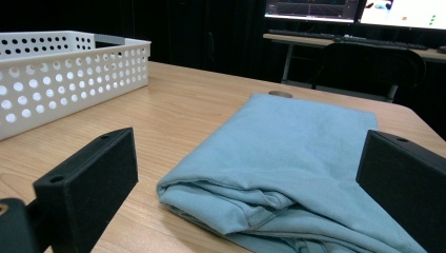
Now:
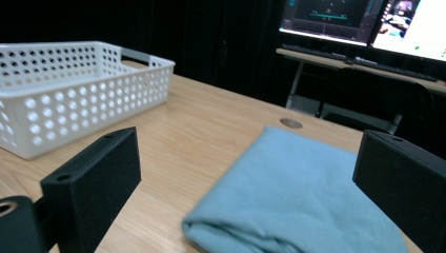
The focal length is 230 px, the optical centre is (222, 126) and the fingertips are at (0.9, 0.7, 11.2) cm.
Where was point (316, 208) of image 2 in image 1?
[307, 160]
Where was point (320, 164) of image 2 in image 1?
[310, 120]
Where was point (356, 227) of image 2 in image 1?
[353, 173]
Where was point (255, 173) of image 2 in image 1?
[239, 133]
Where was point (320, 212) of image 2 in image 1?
[312, 163]
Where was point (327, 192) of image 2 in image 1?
[319, 144]
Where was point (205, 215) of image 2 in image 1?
[181, 174]
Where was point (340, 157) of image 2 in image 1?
[332, 112]
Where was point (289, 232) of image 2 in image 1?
[277, 181]
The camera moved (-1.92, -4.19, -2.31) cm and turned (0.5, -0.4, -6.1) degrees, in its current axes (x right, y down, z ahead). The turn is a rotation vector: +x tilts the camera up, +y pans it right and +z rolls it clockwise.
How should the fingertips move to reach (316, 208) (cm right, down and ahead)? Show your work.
In image 1: (307, 160)
Lens distortion: small
Without the rotation = (307, 160) rotated by (-0.5, 0.4, 6.1) degrees = (305, 171)
Parallax in y = 171 - 208 = -37 px
Pixels from centre = 171 - 126 = 45 px
Depth = (focal length * move down - pixels from centre * move ahead) / parallax = (230 * (-4.19) - 45 * (-2.31)) / (-37) = (-963.7 - (-103.95)) / (-37) = -859.75 / (-37) = 23.2 cm
Right of the camera: about 9.6 cm
Down from the camera: about 8.4 cm
From the fingertips = (right, down, depth) - fingertips = (9.6, 8.4, 23.2) - (0.9, 0.7, 11.2) = (8.7, 7.7, 12.0) cm
If I closed now, would that point be between the fingertips? no
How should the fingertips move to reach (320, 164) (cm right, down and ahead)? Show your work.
In image 1: (310, 120)
Lens distortion: small
Without the rotation = (310, 120) rotated by (-0.5, 0.4, 6.1) degrees = (312, 131)
Parallax in y = 131 - 164 = -33 px
Pixels from centre = 131 - 126 = 5 px
Depth = (focal length * move down - pixels from centre * move ahead) / parallax = (230 * (-4.19) - 5 * (-2.31)) / (-33) = (-963.7 - (-11.55)) / (-33) = -952.15 / (-33) = 28.9 cm
Right of the camera = (x - centre x) * depth / focal length = (320 - 222) * 28.9 / 230 = 12.3 cm
Down from the camera = (y - centre y) * depth / focal length = (164 - 126) * 28.9 / 230 = 4.8 cm
From the fingertips = (right, down, depth) - fingertips = (12.3, 4.8, 28.9) - (0.9, 0.7, 11.2) = (11.4, 4.1, 17.7) cm
If I closed now, would that point be between the fingertips? no
